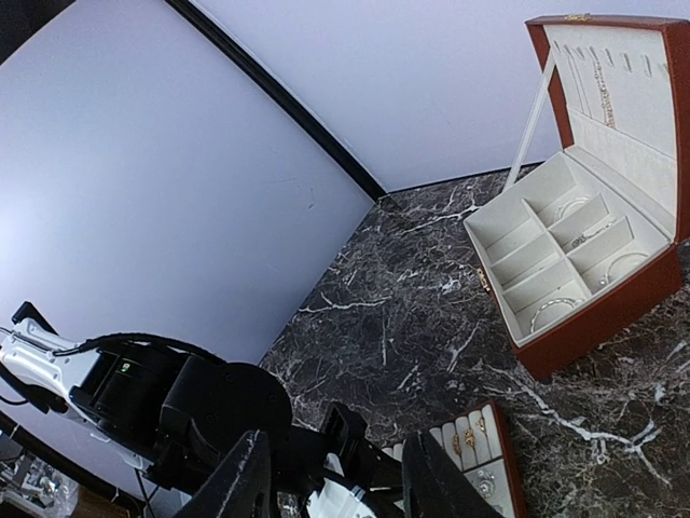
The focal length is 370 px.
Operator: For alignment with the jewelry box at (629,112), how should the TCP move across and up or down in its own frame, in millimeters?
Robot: Right by 259 mm, up by 103 mm.
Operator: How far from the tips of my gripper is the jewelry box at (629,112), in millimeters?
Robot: About 348 mm.
